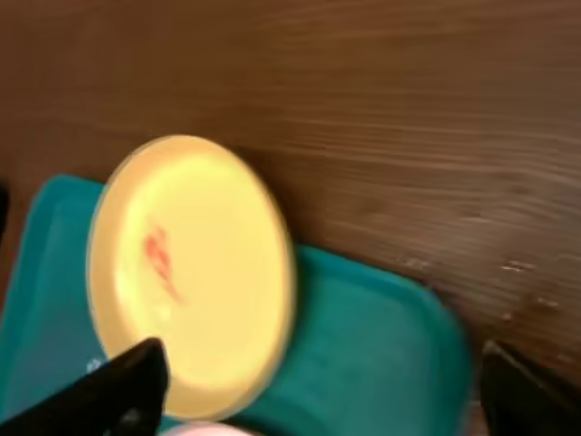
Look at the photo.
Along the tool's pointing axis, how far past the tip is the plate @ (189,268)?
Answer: ~17.1 cm
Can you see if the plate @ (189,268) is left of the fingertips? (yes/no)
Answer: yes
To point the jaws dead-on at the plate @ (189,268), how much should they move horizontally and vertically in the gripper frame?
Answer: left: 9.7 cm, then down: 8.1 cm
